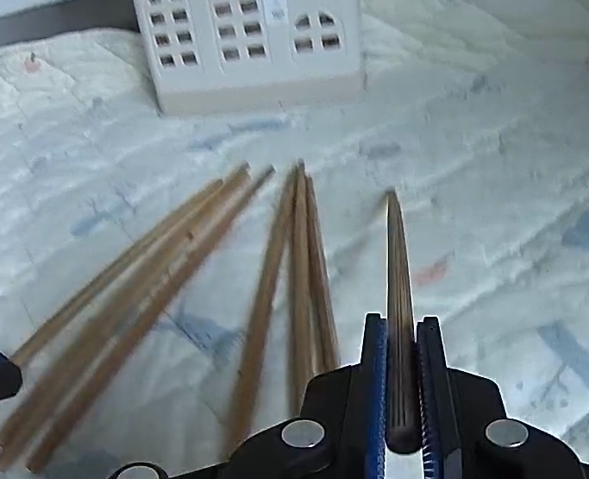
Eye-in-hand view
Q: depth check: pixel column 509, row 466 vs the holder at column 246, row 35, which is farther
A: The holder at column 246, row 35
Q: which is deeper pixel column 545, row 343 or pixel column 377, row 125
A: Pixel column 377, row 125
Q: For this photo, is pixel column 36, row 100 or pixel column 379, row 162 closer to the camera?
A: Pixel column 379, row 162
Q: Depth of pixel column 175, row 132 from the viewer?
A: 43.8 centimeters
